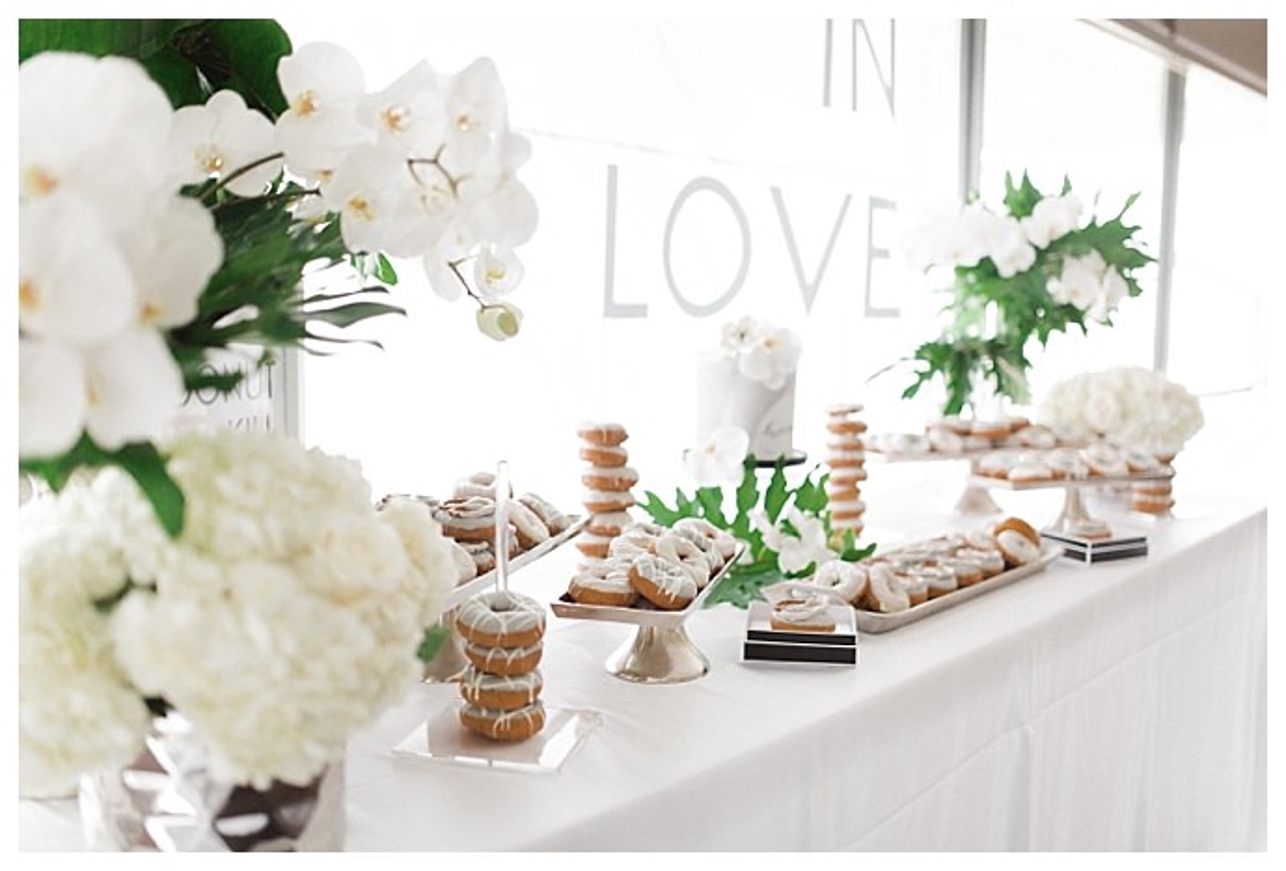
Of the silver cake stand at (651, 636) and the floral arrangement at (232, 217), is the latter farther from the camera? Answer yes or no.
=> No.
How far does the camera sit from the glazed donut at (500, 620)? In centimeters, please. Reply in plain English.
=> From the lens, the glazed donut at (500, 620) is about 163.1 cm away.
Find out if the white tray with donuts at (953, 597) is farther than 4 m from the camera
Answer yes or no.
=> No.
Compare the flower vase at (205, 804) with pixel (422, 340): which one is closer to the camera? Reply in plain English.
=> Between the flower vase at (205, 804) and pixel (422, 340), the one more in the foreground is the flower vase at (205, 804).
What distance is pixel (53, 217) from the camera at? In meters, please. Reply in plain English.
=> The camera is separated from pixel (53, 217) by 1.175 m.
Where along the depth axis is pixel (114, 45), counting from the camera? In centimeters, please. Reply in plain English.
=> The range from the camera to pixel (114, 45) is 145.1 cm.
